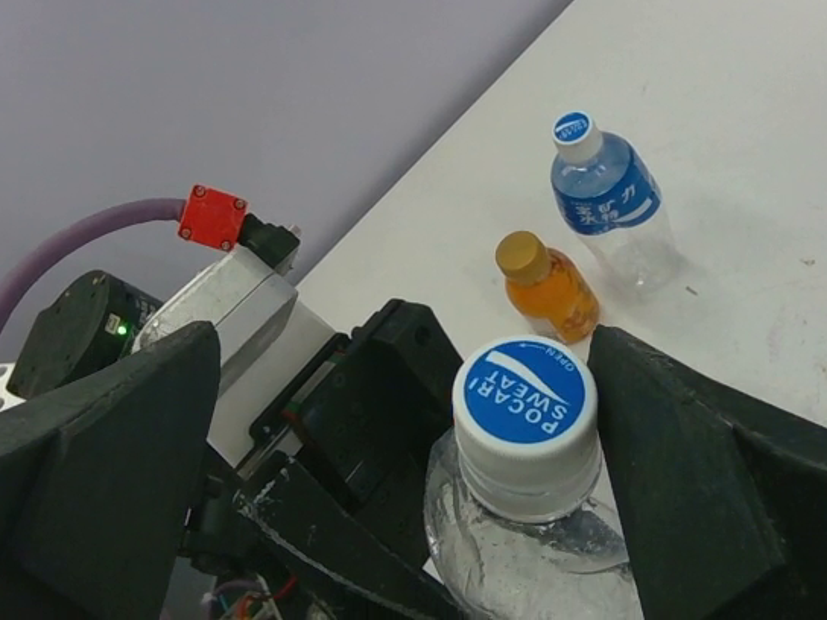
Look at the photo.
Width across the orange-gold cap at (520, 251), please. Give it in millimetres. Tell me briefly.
42 mm, roughly.

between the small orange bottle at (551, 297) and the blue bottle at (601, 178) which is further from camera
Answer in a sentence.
The small orange bottle is deeper.

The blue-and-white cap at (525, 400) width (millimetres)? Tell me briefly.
28 mm

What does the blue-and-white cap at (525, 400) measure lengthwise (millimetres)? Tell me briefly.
40 mm end to end.

